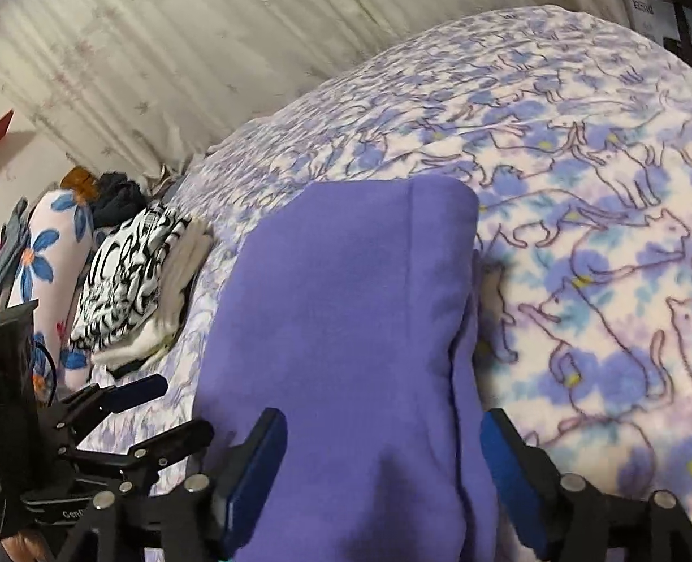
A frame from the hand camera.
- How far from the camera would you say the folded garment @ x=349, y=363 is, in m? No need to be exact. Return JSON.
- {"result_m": 0.20}
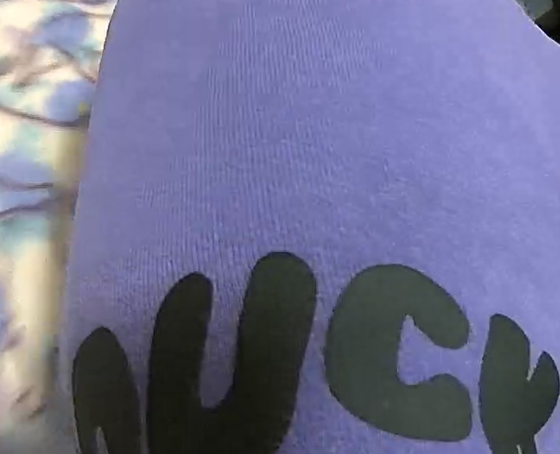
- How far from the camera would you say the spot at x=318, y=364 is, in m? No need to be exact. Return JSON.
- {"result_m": 0.07}
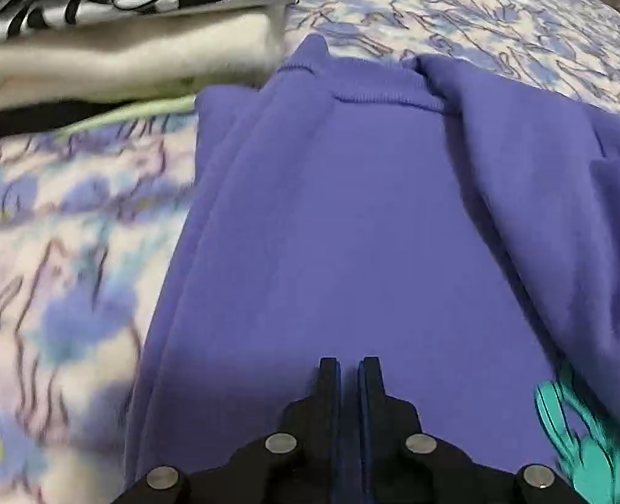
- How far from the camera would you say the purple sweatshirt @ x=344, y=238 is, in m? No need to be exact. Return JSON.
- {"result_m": 0.16}
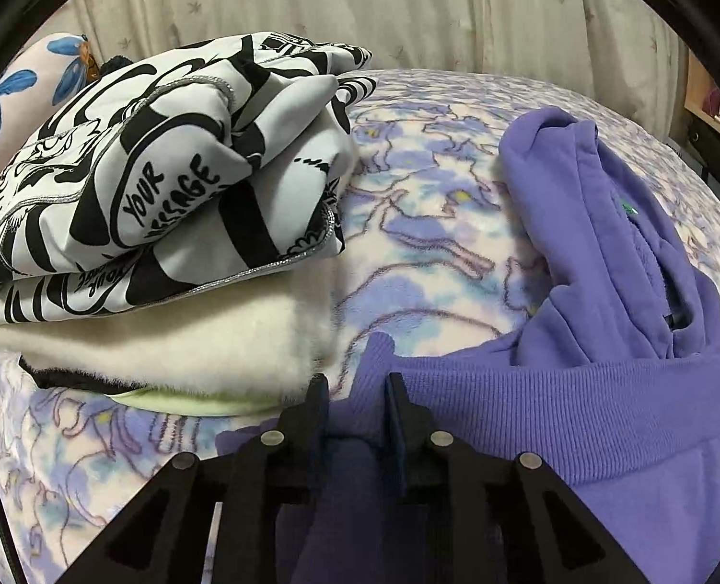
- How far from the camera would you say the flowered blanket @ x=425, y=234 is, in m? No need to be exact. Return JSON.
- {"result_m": 0.20}
